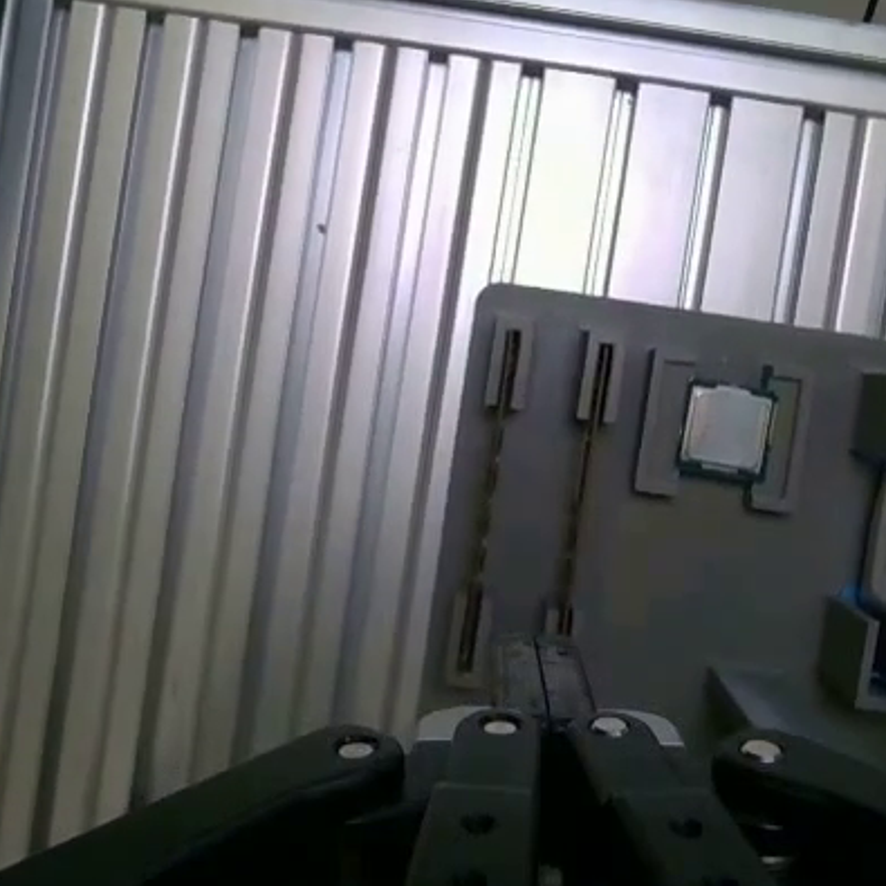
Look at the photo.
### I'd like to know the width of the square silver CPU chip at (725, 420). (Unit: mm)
33 mm

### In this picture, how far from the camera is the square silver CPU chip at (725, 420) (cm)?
34.9 cm

